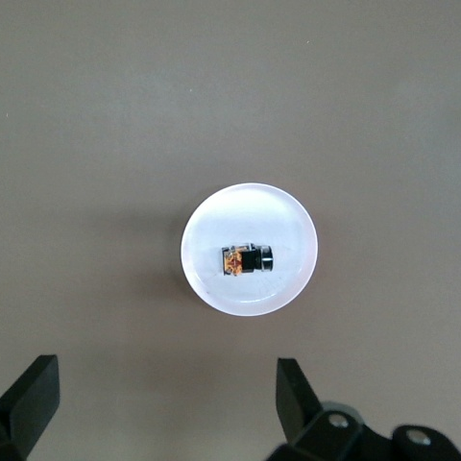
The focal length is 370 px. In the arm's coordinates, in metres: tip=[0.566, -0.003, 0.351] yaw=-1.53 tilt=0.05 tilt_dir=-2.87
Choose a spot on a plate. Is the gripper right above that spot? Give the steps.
Plate: at (250, 206)
Spot straight below the gripper: (182, 233)
Gap right in the image ≈ 0.093 m
Gap up in the image ≈ 0.036 m
Image right, in the arm's axes = (cos(yaw), sin(yaw)) = (cos(-1.53), sin(-1.53)) = (0.041, -0.999)
Image up, in the arm's axes = (-sin(yaw), cos(yaw)) = (0.999, 0.041)
Move = gap right * image right + gap up * image up = 0.093 * (0.041, -0.999) + 0.036 * (0.999, 0.041) = (0.040, -0.091) m
New position = tip + move = (0.566, -0.003) + (0.040, -0.091) = (0.606, -0.094) m
Length of the move = sqrt(0.040^2 + (-0.091)^2) = 0.099 m
Lined up (within 0.02 m)? 0.099 >= 0.02, so no
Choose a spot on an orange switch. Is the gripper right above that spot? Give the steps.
Orange switch: at (246, 259)
Spot straight below the gripper: (182, 233)
Gap right in the image ≈ 0.085 m
Gap up in the image ≈ -0.031 m
Image right, in the arm's axes = (cos(yaw), sin(yaw)) = (cos(-1.53), sin(-1.53)) = (0.041, -0.999)
Image up, in the arm's axes = (-sin(yaw), cos(yaw)) = (0.999, 0.041)
Move = gap right * image right + gap up * image up = 0.085 * (0.041, -0.999) + (-0.031) * (0.999, 0.041) = (-0.027, -0.086) m
New position = tip + move = (0.566, -0.003) + (-0.027, -0.086) = (0.539, -0.089) m
Length of the move = sqrt((-0.027)^2 + (-0.086)^2) = 0.090 m
Lined up (within 0.02 m)? 0.090 >= 0.02, so no
